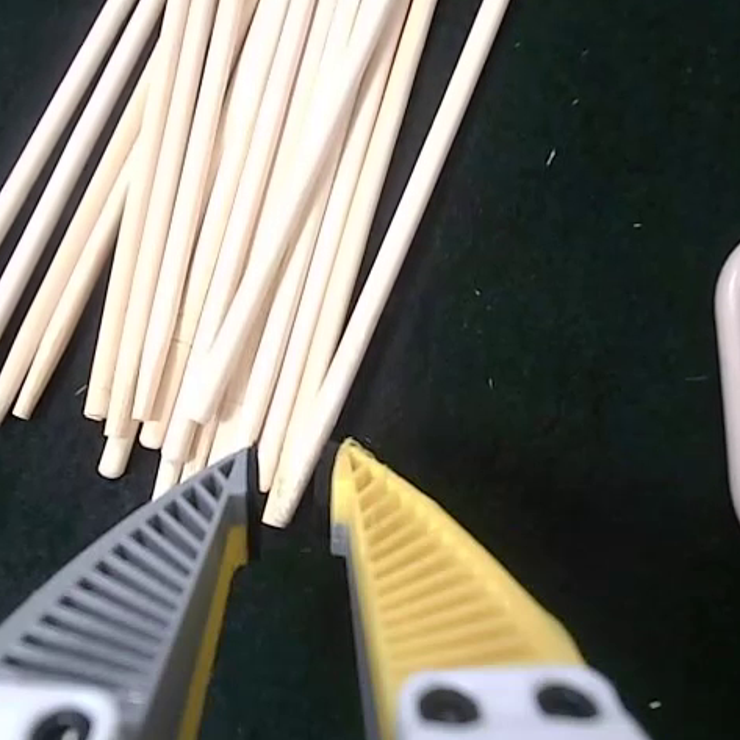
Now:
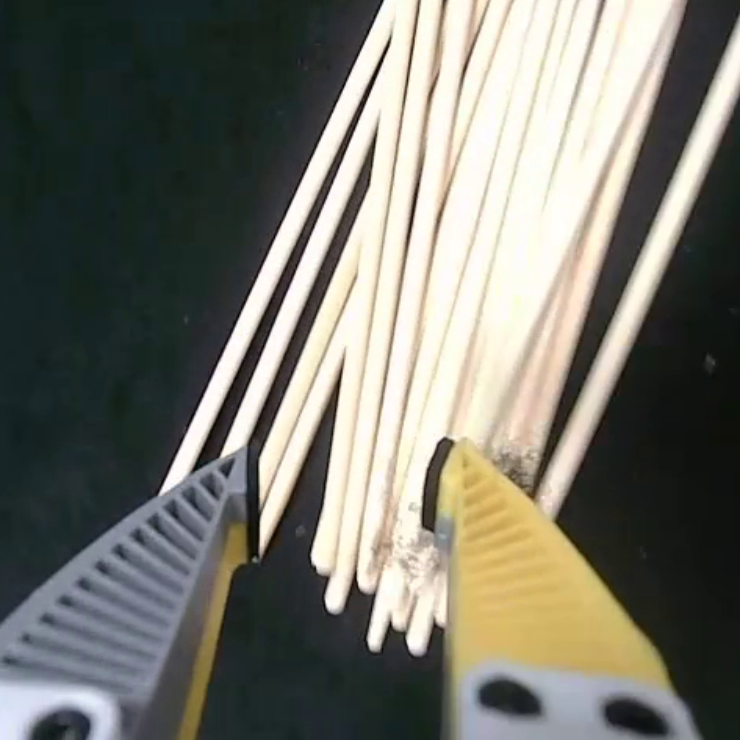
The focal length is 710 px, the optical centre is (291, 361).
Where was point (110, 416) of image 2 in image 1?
out of view
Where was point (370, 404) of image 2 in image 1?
[160, 225]
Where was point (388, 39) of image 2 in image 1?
out of view
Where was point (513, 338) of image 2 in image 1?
[320, 138]
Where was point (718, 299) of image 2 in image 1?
[553, 95]
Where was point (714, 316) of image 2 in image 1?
[549, 113]
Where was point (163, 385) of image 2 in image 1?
out of view
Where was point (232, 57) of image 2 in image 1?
out of view
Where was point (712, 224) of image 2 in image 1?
[538, 22]
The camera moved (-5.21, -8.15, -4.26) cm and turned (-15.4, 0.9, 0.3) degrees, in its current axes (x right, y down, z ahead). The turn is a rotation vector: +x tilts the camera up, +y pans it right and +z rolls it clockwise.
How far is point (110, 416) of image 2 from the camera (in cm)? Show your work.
Same point in image 1: out of view, so can't triangulate
Estimated depth ≈ 20.4 cm
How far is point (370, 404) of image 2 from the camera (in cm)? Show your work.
Same point in image 1: (160, 225)
Lens distortion: small
Corrected for the turn = (160, 225) rotated by (15.4, -0.9, -0.3) degrees = (134, 11)
Parallax in y = 11 − 404 = -393 px
Pixels from centre = 11 − 361 = -350 px
Depth = (focal length × move down − pixels from centre × move ahead) ÷ parallax = (710 × (-8.15) − (-350) × (-4.26)) ÷ (-393) = (-5786.5 − 1491) ÷ (-393) = -7277.5 ÷ (-393) = 18.5 cm
